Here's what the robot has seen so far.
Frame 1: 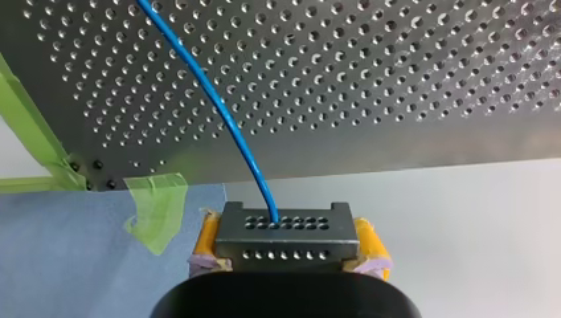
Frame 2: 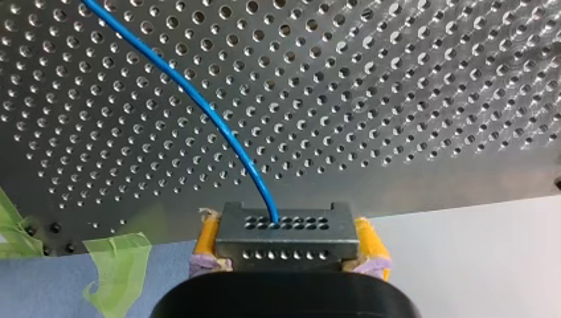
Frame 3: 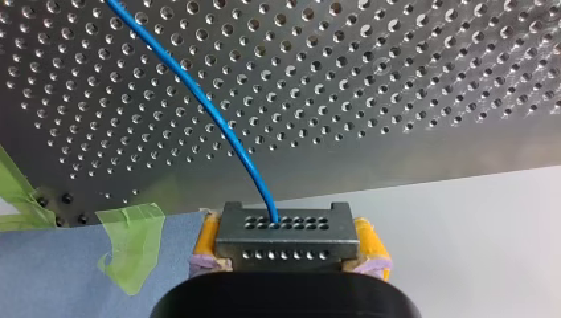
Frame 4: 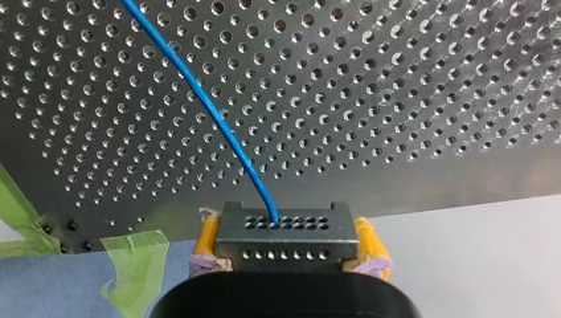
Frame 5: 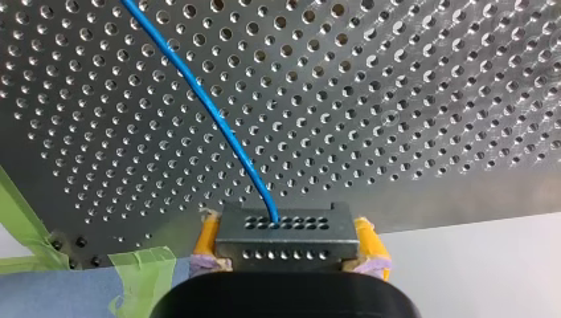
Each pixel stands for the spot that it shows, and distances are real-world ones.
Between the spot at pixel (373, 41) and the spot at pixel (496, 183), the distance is 167 millimetres.
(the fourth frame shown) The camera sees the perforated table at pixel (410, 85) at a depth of 295 millimetres.
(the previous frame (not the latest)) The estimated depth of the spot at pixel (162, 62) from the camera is 295 millimetres.
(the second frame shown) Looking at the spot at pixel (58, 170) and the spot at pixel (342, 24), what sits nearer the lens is the spot at pixel (342, 24).
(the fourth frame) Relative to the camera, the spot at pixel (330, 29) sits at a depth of 274 millimetres.
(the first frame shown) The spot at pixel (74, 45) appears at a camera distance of 337 millimetres.
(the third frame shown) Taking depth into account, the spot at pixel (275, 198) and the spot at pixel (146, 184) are 126 millimetres apart.
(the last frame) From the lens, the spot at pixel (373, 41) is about 275 millimetres away.
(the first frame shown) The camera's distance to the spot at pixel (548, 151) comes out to 373 millimetres.
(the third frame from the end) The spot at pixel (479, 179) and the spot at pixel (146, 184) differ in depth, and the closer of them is the spot at pixel (146, 184).
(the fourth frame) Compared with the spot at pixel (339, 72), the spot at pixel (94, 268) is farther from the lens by 257 millimetres.
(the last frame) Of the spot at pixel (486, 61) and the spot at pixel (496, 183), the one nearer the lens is the spot at pixel (486, 61).
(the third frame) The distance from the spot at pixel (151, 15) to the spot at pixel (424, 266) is 487 millimetres.
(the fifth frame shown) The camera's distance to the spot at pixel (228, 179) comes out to 351 millimetres.
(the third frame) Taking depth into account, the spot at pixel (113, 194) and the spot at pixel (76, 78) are 123 millimetres apart.
